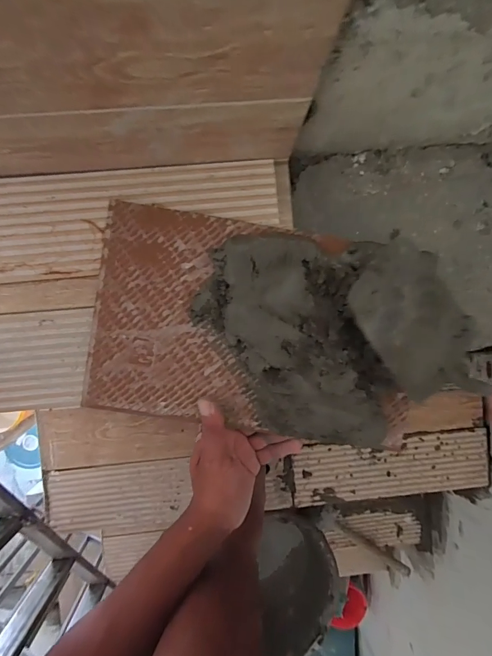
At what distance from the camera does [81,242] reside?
365 mm

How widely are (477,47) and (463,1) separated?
4.4 centimetres

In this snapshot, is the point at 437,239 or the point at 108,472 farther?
the point at 108,472

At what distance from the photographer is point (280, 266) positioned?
1.182ft

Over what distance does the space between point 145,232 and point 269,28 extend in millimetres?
205

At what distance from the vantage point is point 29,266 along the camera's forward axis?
0.364 m

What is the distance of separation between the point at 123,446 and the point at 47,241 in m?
0.367

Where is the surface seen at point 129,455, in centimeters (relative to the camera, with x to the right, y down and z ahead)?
(-19.4, 21.1, 60.1)

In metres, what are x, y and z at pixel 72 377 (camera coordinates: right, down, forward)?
(-0.177, 0.051, 0.372)

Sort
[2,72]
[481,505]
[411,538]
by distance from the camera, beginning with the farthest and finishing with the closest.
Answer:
[411,538] → [481,505] → [2,72]

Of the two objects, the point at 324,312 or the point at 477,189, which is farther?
the point at 477,189

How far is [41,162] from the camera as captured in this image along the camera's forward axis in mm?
322

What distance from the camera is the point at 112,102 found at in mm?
259

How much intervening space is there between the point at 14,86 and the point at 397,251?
29.8 centimetres

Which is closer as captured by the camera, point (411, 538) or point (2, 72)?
point (2, 72)

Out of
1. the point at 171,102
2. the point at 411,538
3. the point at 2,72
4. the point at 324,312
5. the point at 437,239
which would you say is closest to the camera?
the point at 2,72

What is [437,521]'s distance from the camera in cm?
82.2

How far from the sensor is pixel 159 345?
14.42 inches

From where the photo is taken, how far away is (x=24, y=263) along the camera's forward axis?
363mm

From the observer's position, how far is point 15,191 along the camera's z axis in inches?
14.27

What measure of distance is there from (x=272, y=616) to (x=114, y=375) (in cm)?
63.6

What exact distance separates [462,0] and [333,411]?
1.070ft

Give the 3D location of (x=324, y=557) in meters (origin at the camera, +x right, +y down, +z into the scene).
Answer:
(0.139, 0.408, 0.648)
